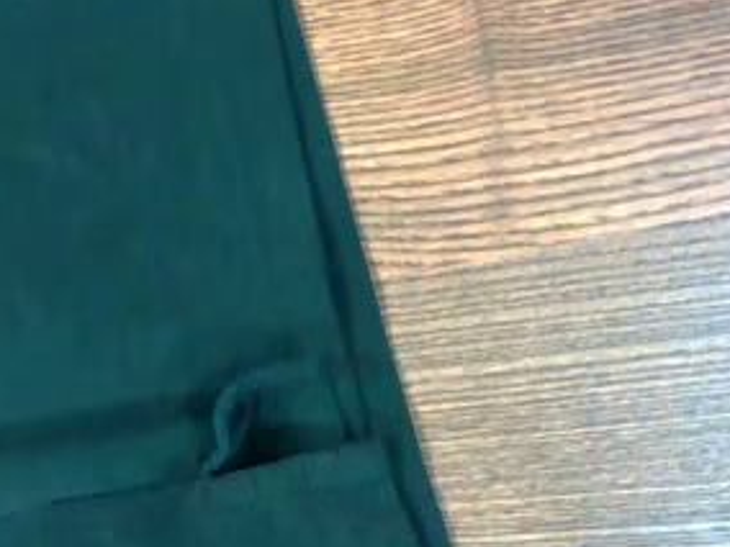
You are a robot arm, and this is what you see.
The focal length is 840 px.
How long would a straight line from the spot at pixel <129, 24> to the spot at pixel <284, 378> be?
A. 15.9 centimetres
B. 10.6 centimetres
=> B.
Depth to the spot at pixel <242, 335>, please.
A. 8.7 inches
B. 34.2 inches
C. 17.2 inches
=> A.
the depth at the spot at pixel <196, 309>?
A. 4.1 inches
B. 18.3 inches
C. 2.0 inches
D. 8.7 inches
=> D.
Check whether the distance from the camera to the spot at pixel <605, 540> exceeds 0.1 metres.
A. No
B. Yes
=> B.
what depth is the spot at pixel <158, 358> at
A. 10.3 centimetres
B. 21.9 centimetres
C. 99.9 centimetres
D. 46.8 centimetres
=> B.
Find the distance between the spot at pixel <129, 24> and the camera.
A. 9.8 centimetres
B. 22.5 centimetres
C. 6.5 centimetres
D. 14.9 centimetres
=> B.
